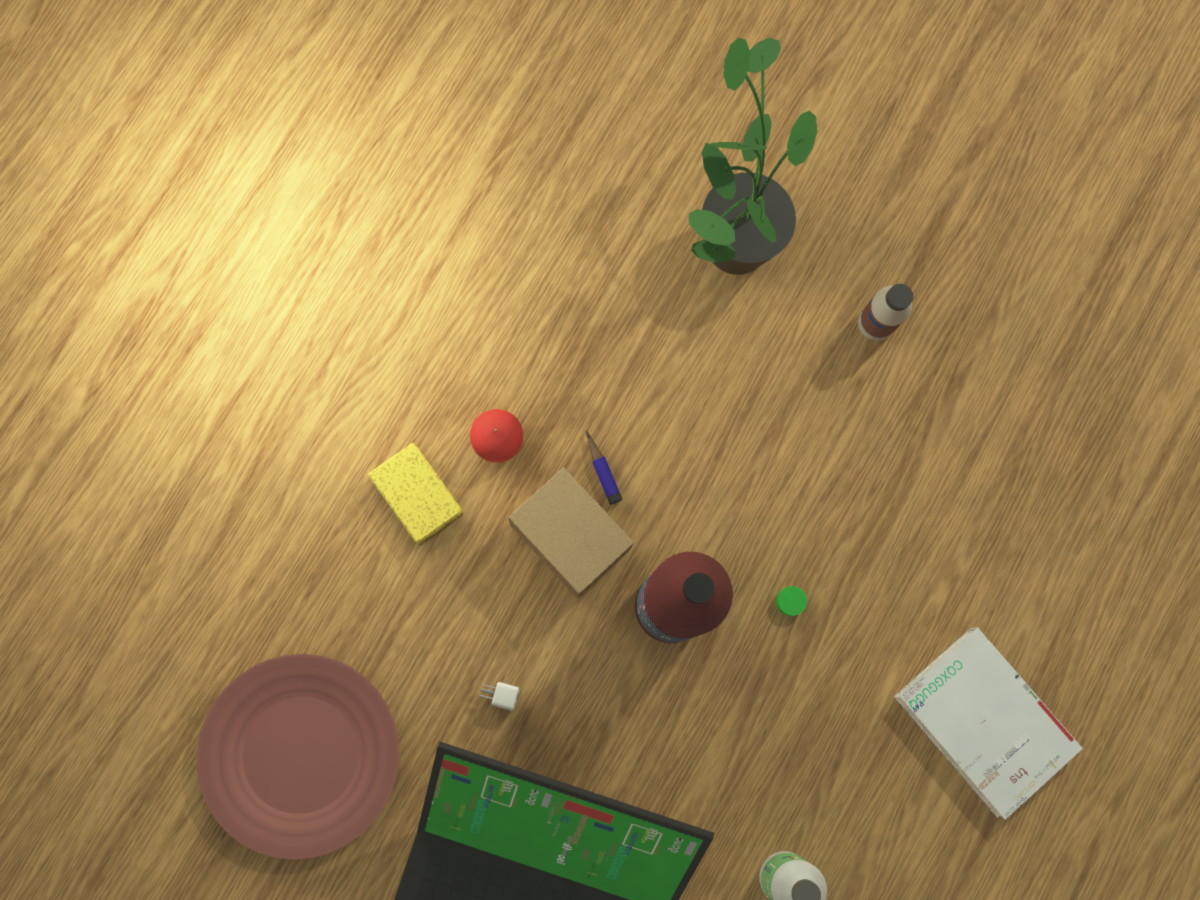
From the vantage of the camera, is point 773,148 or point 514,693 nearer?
point 514,693

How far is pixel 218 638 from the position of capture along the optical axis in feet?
5.381

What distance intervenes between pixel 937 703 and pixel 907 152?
70.0 cm

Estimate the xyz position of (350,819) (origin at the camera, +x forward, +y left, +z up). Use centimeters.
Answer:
(159.7, 28.9, -42.8)

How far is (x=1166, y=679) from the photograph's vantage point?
167.6 centimetres

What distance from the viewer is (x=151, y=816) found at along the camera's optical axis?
1602mm

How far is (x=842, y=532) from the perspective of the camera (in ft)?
5.550

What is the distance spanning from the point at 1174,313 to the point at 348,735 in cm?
115.6

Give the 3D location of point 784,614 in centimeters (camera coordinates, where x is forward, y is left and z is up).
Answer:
(166.9, -22.3, -19.9)

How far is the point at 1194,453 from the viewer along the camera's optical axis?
5.664 feet

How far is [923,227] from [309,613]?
90.8 centimetres

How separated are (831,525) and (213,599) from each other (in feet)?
2.469

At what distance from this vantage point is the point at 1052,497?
5.608 ft

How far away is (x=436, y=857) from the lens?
5.230ft

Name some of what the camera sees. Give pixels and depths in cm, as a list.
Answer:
- bottle (684, 598): 138.0 cm

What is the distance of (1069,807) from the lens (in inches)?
64.77

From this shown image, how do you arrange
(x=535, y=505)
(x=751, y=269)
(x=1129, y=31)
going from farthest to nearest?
1. (x=1129, y=31)
2. (x=751, y=269)
3. (x=535, y=505)

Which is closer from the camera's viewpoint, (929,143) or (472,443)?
(472,443)
